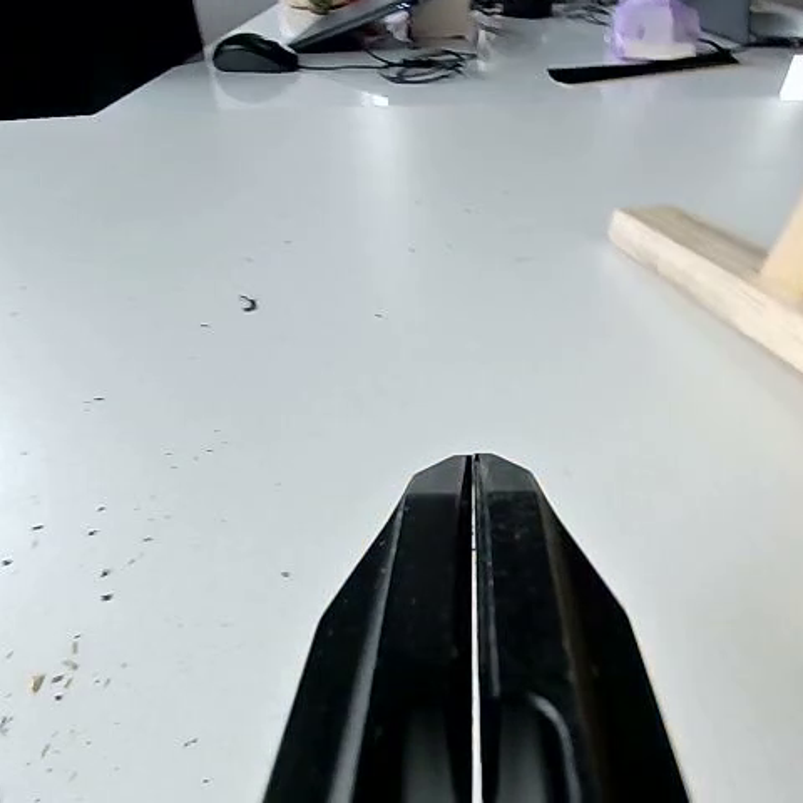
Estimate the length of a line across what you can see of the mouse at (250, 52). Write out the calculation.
Actual span ≈ 9.8 cm
Endpoints: (213, 52), (293, 52)
Span in the image = 293 - 213 = 80 px
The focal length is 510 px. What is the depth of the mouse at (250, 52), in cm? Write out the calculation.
Depth = focal length · actual span / span in the image = 510 · 9.8 / 80 = 62.5 cm
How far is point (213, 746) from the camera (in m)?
0.115
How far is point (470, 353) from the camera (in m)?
0.220
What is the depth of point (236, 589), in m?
0.143
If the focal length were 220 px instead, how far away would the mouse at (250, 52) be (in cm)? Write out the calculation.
Depth = focal length · actual span / span in the image = 220 · 9.8 / 80 = 26.9 cm
